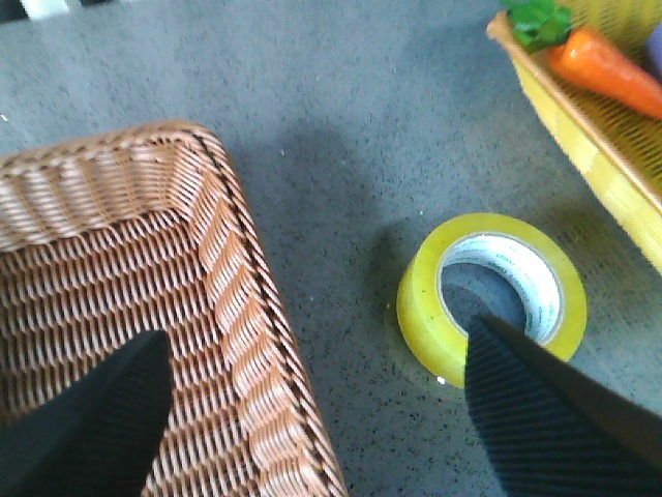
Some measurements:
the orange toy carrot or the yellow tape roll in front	yellow tape roll
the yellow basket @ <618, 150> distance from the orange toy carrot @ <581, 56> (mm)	97
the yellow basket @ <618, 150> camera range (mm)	361
